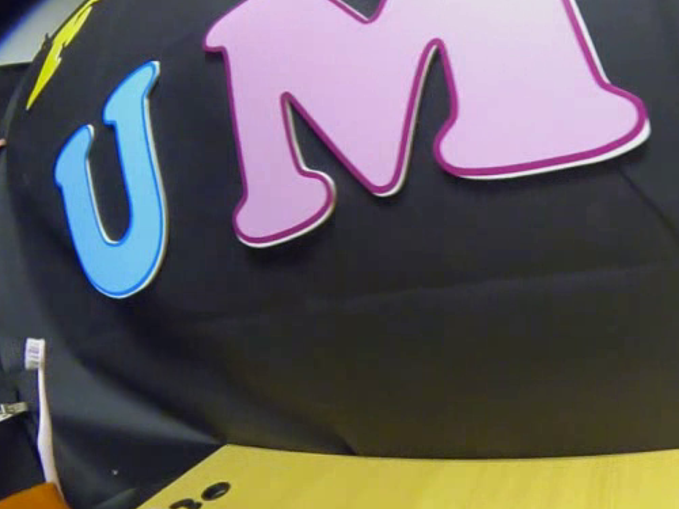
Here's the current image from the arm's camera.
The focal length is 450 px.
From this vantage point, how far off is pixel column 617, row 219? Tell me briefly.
In camera coordinates, pixel column 617, row 219 has a depth of 26.4cm.

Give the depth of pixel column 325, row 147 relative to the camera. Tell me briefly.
Seen from the camera, pixel column 325, row 147 lies at a depth of 35.7cm.

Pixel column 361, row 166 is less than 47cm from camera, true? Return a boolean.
true

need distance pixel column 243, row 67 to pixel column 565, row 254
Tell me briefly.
The real-world distance between pixel column 243, row 67 and pixel column 565, row 254 is approximately 35.3cm.

